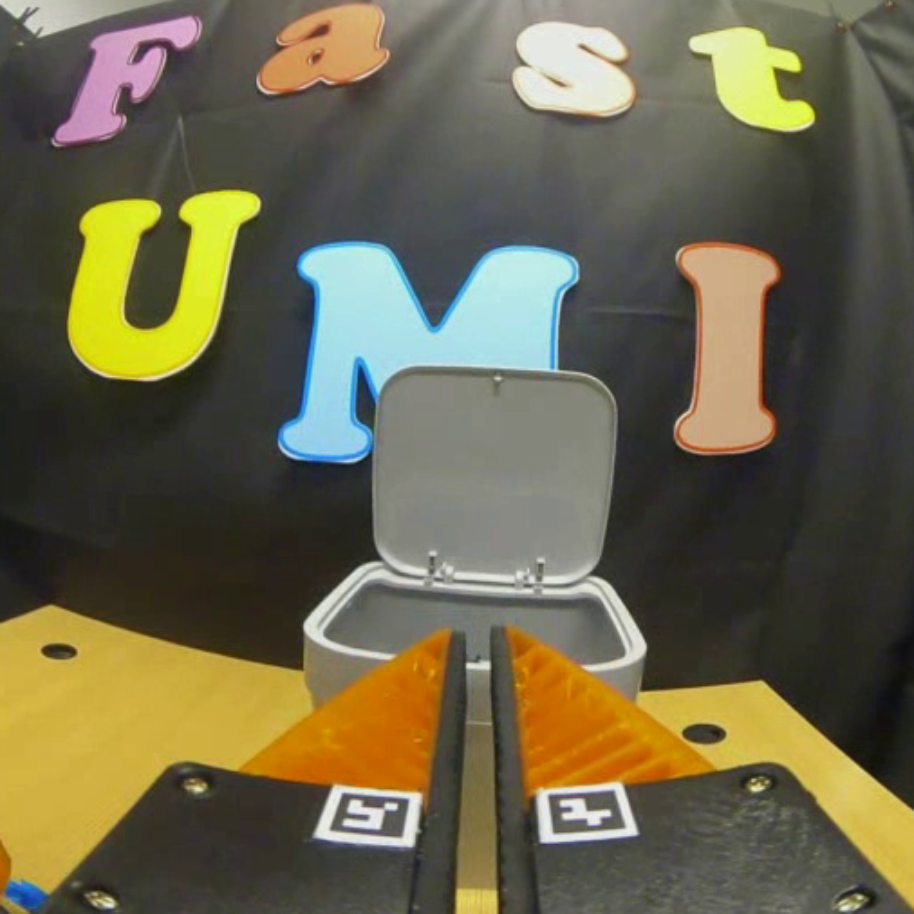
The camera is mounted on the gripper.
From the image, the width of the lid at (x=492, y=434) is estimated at 18.8 cm.
